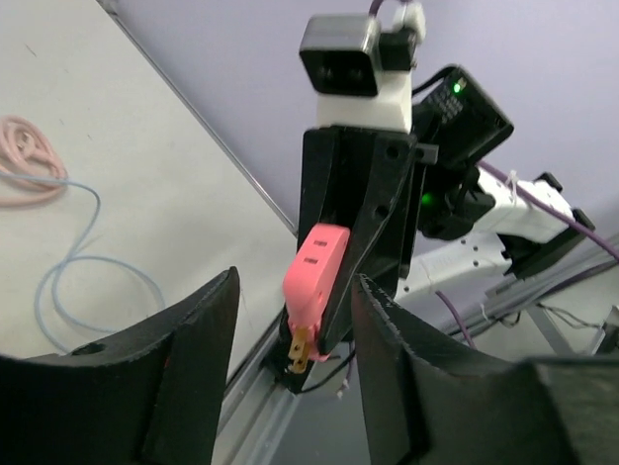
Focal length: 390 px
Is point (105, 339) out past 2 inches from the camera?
Yes.
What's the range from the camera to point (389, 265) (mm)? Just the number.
234
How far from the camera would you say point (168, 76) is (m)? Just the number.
0.849
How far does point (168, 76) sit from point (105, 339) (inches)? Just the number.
35.0
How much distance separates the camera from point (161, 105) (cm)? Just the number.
71.0
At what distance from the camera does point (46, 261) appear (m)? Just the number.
0.397
